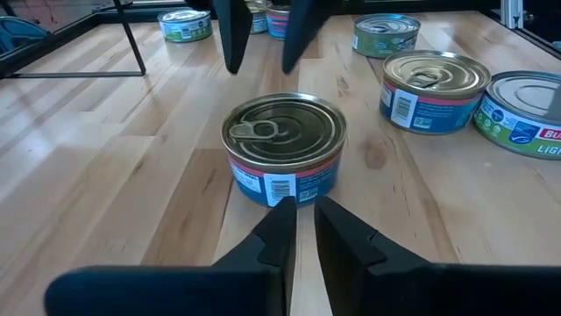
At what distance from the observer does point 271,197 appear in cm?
18.6

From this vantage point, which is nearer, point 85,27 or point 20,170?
point 20,170

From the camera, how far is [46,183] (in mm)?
226

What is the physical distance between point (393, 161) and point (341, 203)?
0.201 ft

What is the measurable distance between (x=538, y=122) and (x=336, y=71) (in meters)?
0.21

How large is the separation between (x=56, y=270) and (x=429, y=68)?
1.040 ft

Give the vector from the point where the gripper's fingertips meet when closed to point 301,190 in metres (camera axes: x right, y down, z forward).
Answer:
(0.002, 0.000, 0.073)

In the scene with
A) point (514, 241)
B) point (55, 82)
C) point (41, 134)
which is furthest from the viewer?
point (55, 82)

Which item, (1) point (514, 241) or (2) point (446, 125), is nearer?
(1) point (514, 241)

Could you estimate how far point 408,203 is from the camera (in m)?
0.19

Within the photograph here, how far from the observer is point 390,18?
0.39 meters

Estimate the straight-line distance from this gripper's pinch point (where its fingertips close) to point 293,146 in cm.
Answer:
7.6

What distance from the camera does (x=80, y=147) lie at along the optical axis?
10.25 inches

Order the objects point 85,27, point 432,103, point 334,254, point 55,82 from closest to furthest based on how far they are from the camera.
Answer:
point 334,254
point 432,103
point 55,82
point 85,27

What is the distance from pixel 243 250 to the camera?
6.4cm

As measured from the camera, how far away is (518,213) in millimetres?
182

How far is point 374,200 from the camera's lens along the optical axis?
0.20 m

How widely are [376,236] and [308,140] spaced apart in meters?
0.12

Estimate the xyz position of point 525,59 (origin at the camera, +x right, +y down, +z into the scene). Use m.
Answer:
(0.303, -0.126, 0.350)

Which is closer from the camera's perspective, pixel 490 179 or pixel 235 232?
pixel 235 232

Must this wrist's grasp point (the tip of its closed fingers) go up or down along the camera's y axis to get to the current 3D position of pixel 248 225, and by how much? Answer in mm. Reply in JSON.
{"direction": "down", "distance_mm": 23}

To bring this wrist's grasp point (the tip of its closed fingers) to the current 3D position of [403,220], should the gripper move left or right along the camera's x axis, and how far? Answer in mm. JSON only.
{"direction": "right", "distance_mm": 68}

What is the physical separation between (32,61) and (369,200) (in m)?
0.53

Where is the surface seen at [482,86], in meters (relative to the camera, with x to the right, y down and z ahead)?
(0.159, -0.059, 0.223)

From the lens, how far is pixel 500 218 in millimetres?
180

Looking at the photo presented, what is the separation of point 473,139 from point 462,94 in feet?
0.15

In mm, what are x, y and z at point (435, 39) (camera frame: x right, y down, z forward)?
(227, -180, 418)
